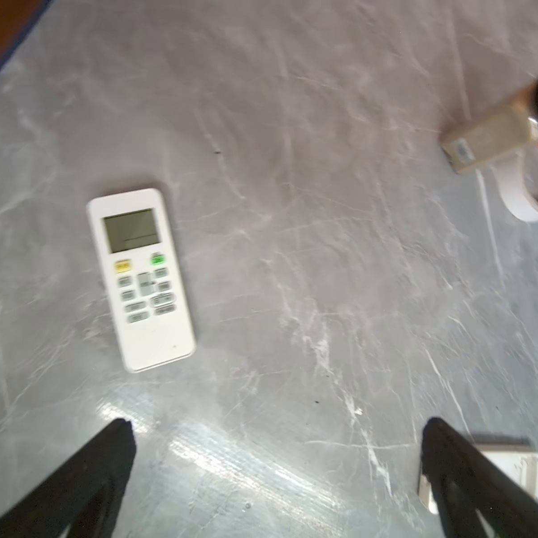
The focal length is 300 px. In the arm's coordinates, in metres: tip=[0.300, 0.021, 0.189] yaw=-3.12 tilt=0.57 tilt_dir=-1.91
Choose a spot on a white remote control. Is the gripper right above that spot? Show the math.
White remote control: at (129, 223)
Where the gripper would land: (230, 339)
Error right in the picture ≈ -0.081 m
Error up in the picture ≈ 0.091 m
Picture right, in the arm's axes = (cos(yaw), sin(yaw)) = (cos(-3.12), sin(-3.12)) = (-1.000, -0.022)
Picture up, in the arm's axes = (-sin(yaw), cos(yaw)) = (0.022, -1.000)
Move = error right × picture right + error up × picture up = -0.081 × (-1.000, -0.022) + 0.091 × (0.022, -1.000) = (0.083, -0.089) m
Goal = tip + move = (0.300, 0.021) + (0.083, -0.089) = (0.383, -0.068) m
Length of the move = √(0.083² + (-0.089)²) = 0.122 m
Lined up (within 0.02 m)? 0.122 ≥ 0.02, so no
